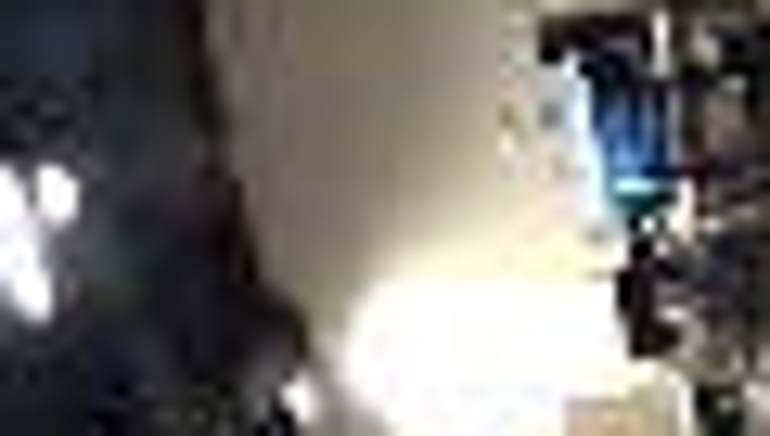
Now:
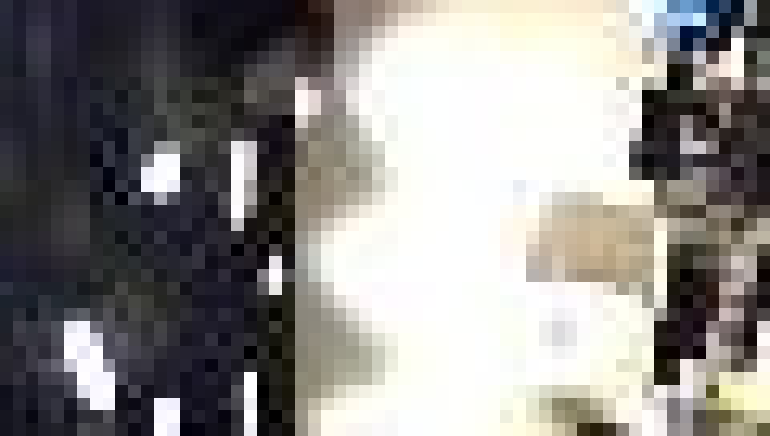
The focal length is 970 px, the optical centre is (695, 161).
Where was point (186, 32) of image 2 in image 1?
[173, 356]
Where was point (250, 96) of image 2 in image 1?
[248, 404]
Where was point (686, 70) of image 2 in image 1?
[644, 241]
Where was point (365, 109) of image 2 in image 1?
[362, 385]
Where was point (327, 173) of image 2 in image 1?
out of view
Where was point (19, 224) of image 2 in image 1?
out of view
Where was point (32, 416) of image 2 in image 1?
out of view
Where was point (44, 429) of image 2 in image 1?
out of view
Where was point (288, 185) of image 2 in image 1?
out of view
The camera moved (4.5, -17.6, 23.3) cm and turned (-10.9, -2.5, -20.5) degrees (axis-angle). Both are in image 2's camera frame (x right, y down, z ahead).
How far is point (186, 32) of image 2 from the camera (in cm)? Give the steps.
Same point in image 1: (173, 356)
Lens distortion: too large to triangulate
Depth by eye ~ 485.2 cm
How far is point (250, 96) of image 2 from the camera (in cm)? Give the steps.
Same point in image 1: (248, 404)
Lens distortion: too large to triangulate
Depth by eye ~ 551.5 cm
